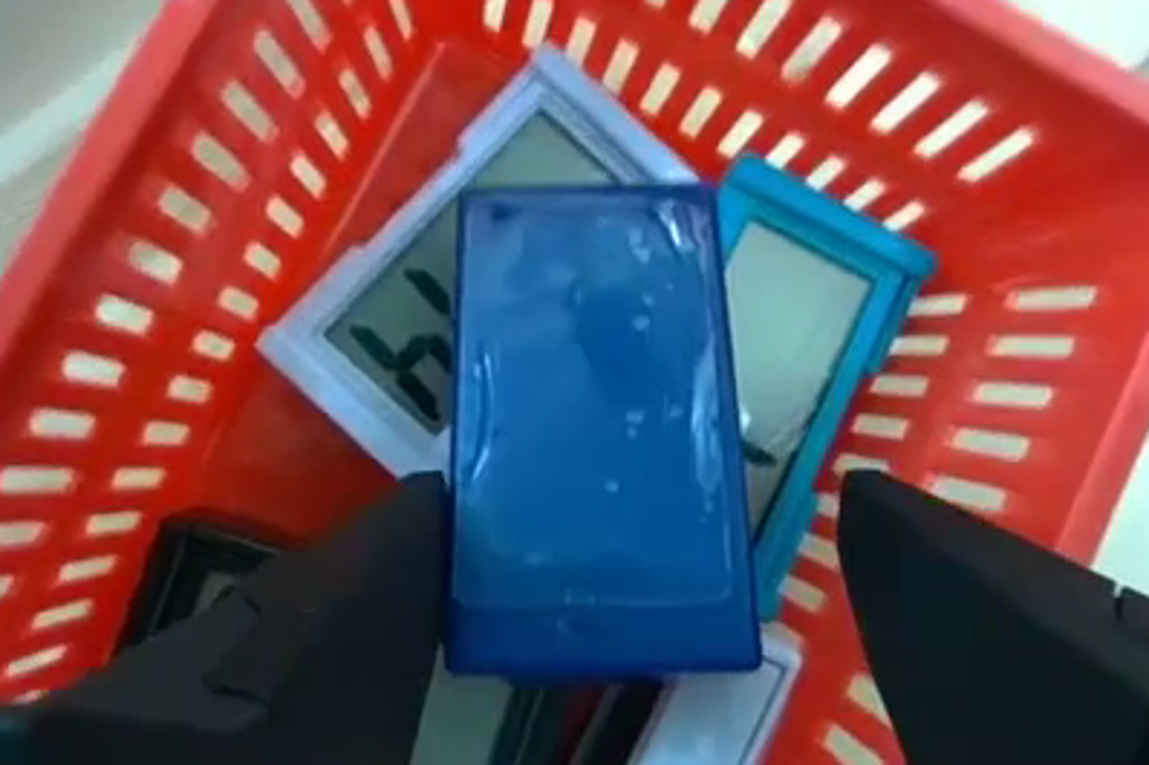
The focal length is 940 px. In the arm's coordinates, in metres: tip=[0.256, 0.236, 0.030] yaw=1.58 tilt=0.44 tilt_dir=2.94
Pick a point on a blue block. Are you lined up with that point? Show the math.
Blue block: at (596, 434)
Where the gripper would land: (651, 503)
Error right in the picture ≈ -0.007 m
Error up in the picture ≈ 0.009 m
Picture right, in the arm's axes = (cos(yaw), sin(yaw)) = (cos(1.58), sin(1.58)) = (-0.009, 1.000)
Picture up, in the arm's axes = (-sin(yaw), cos(yaw)) = (-1.000, -0.009)
Move = error right · picture right + error up · picture up = -0.007 · (-0.009, 1.000) + 0.009 · (-1.000, -0.009) = (-0.009, -0.007) m
New position = tip + move = (0.256, 0.236) + (-0.009, -0.007) = (0.247, 0.229) m
Length of the move = √((-0.009)² + (-0.007)²) = 0.011 m
Lined up (within 0.02 m)? 0.011 < 0.02, so yes
